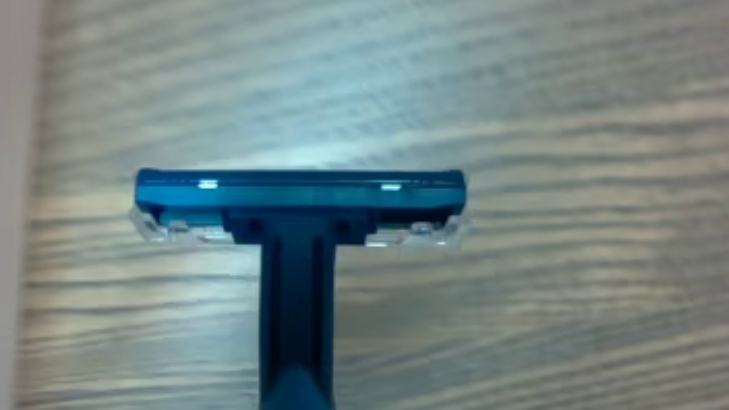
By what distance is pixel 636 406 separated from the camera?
23.7 centimetres

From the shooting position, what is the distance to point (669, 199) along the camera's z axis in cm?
24.0

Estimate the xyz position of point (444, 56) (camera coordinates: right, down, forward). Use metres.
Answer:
(0.026, -0.051, 0.238)

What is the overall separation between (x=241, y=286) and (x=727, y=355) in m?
0.17

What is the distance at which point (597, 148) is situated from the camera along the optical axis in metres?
0.24

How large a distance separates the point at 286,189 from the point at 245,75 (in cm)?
15.5

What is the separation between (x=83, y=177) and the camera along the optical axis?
0.23m

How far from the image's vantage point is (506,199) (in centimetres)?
23.7

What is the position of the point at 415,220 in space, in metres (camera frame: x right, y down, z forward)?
(0.007, 0.002, 0.093)

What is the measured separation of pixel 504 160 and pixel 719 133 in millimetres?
73

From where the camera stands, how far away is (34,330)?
22.6 cm

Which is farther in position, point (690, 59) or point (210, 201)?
point (690, 59)

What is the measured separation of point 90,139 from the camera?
23.0 cm

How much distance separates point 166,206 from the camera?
0.287 feet

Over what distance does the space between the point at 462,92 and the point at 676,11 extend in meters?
0.08

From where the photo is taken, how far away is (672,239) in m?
0.24

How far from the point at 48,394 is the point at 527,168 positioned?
7.31 inches

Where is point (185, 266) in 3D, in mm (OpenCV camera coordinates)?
(-63, 22, 230)

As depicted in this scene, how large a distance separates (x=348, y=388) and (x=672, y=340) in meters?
0.11
